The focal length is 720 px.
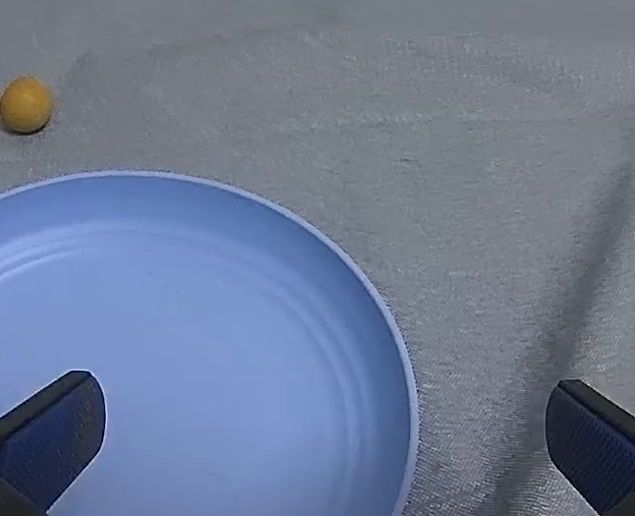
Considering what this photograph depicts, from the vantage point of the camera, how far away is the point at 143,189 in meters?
0.248

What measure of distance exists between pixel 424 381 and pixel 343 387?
2.7 cm

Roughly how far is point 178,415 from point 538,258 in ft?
0.415

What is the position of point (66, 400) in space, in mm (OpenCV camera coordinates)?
(-41, 24, 115)

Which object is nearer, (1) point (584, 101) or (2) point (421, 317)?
(2) point (421, 317)

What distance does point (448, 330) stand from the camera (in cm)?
22.6

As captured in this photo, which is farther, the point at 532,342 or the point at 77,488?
the point at 532,342

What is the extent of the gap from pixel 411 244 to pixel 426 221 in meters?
0.012

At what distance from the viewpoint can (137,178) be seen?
248 millimetres

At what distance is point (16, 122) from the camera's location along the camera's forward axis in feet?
1.026

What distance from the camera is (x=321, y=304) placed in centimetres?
21.7

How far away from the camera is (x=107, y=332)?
0.231 meters

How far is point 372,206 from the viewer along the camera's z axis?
266mm

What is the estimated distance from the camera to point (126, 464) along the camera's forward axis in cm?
20.1

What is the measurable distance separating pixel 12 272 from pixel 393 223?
0.137 meters

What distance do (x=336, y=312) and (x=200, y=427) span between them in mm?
51

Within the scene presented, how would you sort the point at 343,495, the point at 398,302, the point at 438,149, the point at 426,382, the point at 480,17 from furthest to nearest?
the point at 480,17 → the point at 438,149 → the point at 398,302 → the point at 426,382 → the point at 343,495

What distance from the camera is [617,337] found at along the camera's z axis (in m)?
0.215

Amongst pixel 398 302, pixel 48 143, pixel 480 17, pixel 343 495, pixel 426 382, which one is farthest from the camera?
pixel 480 17

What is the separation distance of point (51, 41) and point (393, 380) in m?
0.286

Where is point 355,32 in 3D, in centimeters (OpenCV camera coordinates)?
(1.8, -10.7, 34.1)

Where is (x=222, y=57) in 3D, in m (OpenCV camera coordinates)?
(-0.045, -0.094, 0.340)

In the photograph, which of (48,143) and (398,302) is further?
(48,143)
